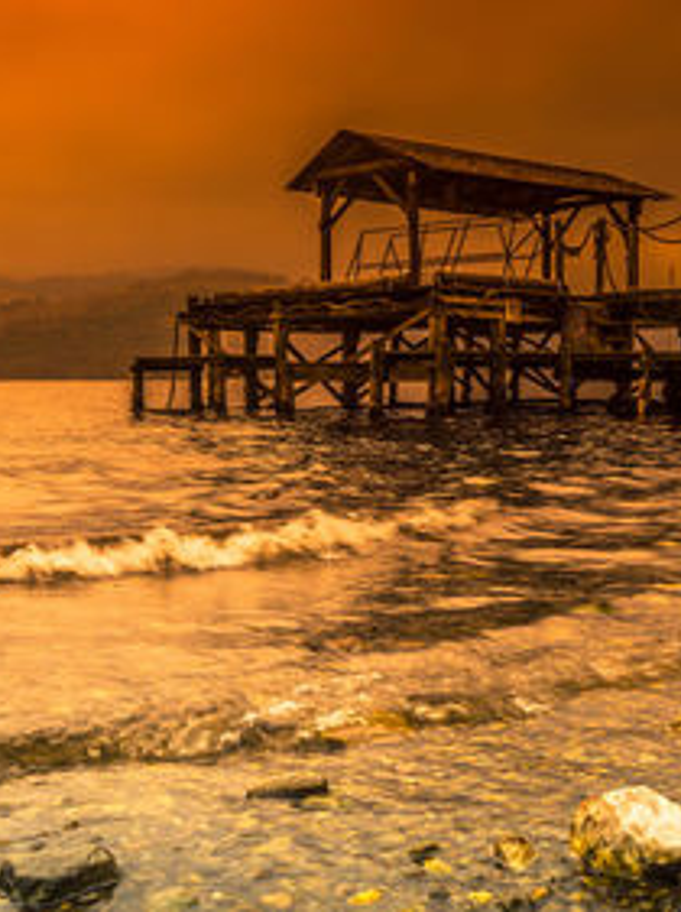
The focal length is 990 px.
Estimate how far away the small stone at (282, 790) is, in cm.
311.7
